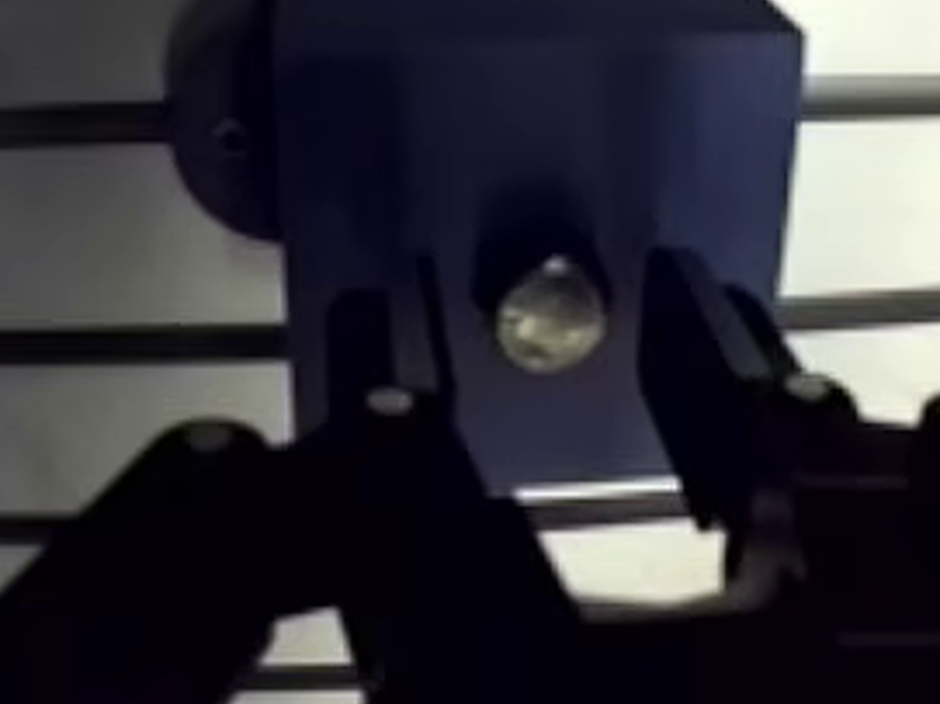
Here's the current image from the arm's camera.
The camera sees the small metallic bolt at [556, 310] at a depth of 182 mm.
